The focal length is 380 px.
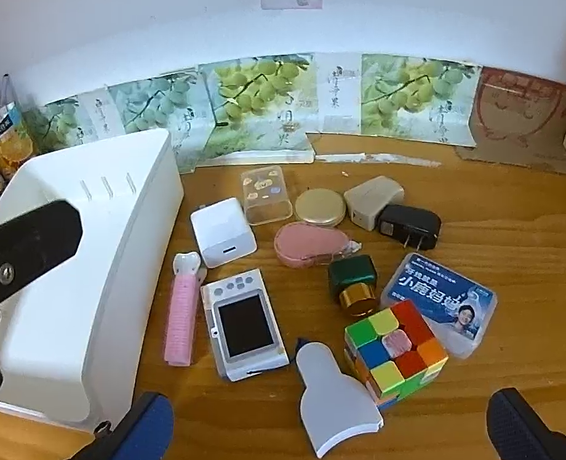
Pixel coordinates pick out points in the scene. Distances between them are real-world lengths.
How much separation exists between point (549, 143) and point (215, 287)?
502 mm

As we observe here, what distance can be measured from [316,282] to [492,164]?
28.7cm

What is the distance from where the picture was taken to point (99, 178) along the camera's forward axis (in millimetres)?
456

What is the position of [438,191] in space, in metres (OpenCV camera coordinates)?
(0.175, -0.047, 0.409)

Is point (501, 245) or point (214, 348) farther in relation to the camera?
point (501, 245)

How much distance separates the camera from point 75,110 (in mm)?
541

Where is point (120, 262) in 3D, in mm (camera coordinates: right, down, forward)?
(-135, 23, 295)

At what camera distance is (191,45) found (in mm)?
458

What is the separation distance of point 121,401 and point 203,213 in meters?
0.199

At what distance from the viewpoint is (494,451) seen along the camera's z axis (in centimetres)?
22.3

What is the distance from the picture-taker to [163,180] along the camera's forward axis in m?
0.388

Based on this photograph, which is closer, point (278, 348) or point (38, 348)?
point (278, 348)

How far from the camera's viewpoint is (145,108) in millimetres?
538

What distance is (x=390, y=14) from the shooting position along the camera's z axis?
0.396 metres

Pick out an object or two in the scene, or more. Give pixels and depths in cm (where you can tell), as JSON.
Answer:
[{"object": "empty white tray", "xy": [91, 291]}, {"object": "blue box", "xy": [443, 301], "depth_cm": 28.1}, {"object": "colour cube", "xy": [395, 349], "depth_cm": 24.0}, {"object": "white scraper", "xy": [336, 405], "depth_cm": 24.9}, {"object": "pink tape dispenser", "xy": [310, 245], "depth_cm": 35.9}, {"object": "gold compact", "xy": [319, 205], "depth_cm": 39.3}]

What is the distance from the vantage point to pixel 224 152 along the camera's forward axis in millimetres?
501

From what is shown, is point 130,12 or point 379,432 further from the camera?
point 130,12

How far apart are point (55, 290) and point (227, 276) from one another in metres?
0.217
